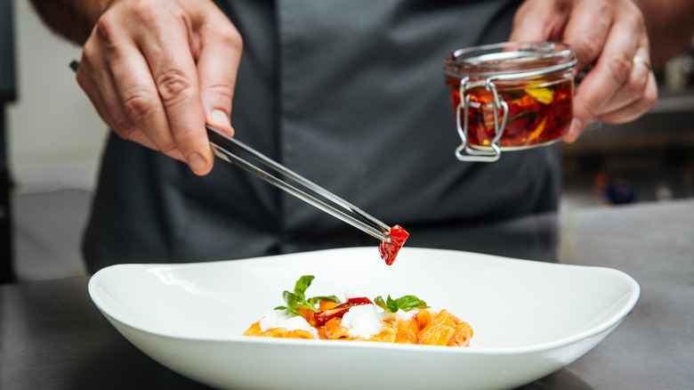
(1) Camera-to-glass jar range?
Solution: Roughly 0.652m from the viewpoint.
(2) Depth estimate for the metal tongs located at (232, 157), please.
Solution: Roughly 0.623m.
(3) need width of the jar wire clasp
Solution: Probably around 0.032m.
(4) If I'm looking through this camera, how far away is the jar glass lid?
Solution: The depth is 0.665m.
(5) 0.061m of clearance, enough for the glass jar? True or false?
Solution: False.
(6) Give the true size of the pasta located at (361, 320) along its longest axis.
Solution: 0.120m or so.
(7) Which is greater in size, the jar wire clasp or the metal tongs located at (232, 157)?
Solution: bigger is the metal tongs
